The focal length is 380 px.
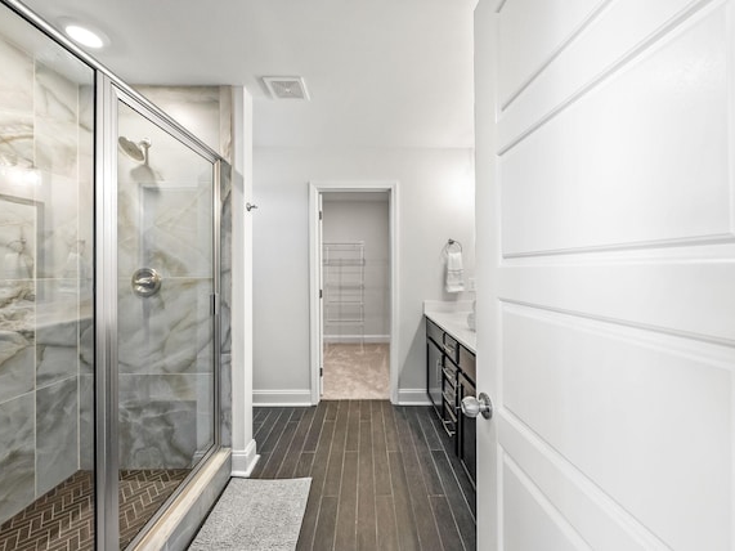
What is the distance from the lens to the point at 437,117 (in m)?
2.87

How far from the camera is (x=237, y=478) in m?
2.30

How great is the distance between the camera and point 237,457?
2334mm

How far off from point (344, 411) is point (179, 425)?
1.56m

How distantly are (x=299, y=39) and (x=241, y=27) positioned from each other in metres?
0.28

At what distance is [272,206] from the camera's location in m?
3.52

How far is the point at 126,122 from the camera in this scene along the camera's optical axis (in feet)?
5.13

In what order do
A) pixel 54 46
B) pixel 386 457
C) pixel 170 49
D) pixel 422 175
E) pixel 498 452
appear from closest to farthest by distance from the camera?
pixel 498 452 → pixel 54 46 → pixel 170 49 → pixel 386 457 → pixel 422 175

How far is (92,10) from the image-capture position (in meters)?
1.66

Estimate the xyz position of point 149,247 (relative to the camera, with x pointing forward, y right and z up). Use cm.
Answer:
(188, -109, 14)

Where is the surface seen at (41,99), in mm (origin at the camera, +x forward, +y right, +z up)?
(1631, -1432, 772)

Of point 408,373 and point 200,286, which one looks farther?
point 408,373

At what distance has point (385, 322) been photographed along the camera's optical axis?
6.50m

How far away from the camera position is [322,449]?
2655mm

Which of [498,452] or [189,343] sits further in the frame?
[189,343]

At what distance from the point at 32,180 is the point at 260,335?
2175 mm

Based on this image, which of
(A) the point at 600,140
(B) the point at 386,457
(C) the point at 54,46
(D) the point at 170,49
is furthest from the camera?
(B) the point at 386,457

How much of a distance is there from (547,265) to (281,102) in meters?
2.37

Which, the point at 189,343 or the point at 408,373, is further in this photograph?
the point at 408,373

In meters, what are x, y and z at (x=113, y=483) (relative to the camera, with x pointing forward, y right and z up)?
(1.42, -0.97, -0.79)

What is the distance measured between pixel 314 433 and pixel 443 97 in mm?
2584

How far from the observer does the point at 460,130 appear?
124 inches

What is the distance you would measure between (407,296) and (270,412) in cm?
160
